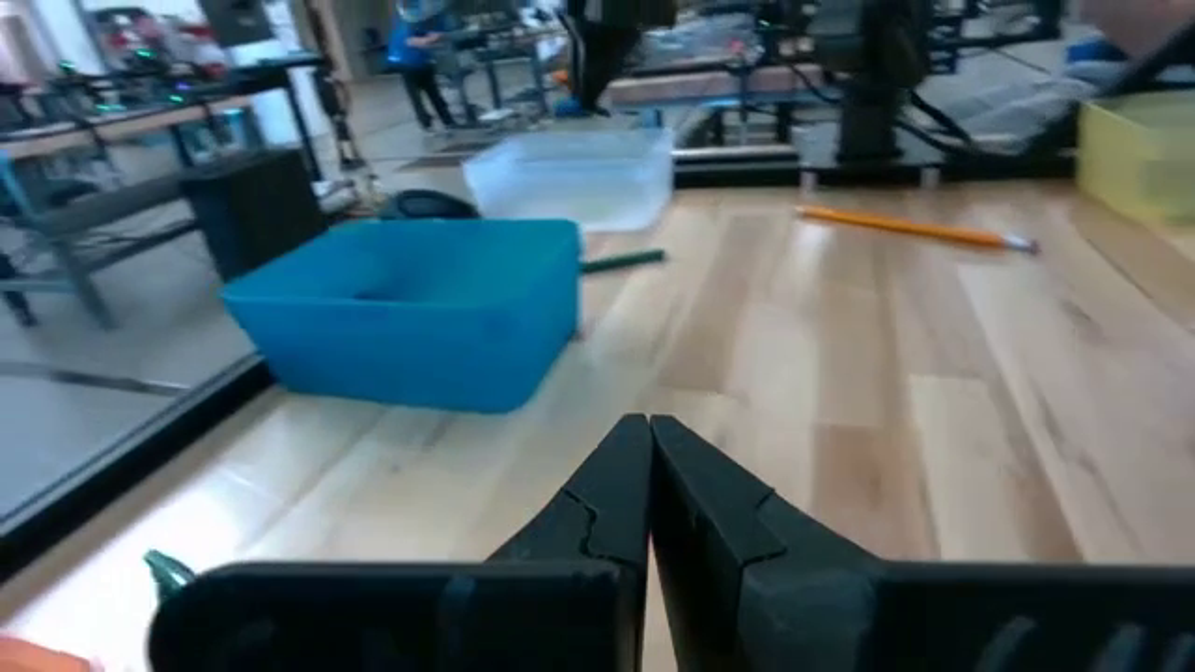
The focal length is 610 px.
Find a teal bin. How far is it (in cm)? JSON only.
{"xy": [413, 314], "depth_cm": 30.1}
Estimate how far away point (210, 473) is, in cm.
30.6
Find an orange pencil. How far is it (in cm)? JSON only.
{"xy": [973, 236], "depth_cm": 43.8}
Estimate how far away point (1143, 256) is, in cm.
38.9
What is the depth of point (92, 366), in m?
2.50
